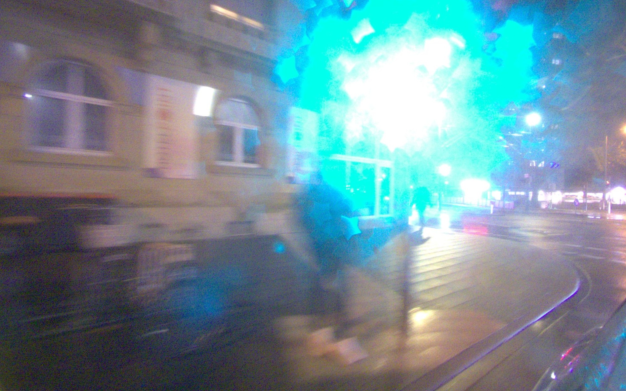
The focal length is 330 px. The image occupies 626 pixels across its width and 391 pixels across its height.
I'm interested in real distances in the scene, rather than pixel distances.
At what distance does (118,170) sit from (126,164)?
19cm

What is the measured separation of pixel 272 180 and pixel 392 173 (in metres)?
5.87

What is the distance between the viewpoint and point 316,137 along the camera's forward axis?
33.7ft

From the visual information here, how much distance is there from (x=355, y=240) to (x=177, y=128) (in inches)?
207

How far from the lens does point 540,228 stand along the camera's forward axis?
15.0 meters

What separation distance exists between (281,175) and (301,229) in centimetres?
173

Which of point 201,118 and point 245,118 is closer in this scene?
point 201,118

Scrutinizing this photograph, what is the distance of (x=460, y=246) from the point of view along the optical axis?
8874 millimetres

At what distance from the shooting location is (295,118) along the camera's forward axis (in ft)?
31.9

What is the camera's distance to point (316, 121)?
33.7ft

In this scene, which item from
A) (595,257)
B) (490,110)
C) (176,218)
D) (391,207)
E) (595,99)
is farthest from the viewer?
(490,110)

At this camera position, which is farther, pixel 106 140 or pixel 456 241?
pixel 456 241

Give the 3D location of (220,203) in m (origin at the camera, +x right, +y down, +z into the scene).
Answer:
(-2.34, 0.19, 8.29)

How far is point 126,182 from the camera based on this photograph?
6.93 m

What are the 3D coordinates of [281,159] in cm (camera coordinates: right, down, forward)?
(-91, -101, 948)

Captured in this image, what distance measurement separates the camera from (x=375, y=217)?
40.5 ft

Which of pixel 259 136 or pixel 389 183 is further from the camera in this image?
pixel 389 183

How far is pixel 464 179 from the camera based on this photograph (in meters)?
66.2

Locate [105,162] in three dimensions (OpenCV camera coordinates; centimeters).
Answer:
(-422, -65, 661)

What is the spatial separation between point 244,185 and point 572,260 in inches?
313

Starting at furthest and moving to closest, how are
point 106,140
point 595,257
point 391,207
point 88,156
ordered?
point 391,207 > point 595,257 > point 106,140 > point 88,156

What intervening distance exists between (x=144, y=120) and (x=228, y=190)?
8.12 ft

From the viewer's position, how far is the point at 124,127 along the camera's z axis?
6862 millimetres
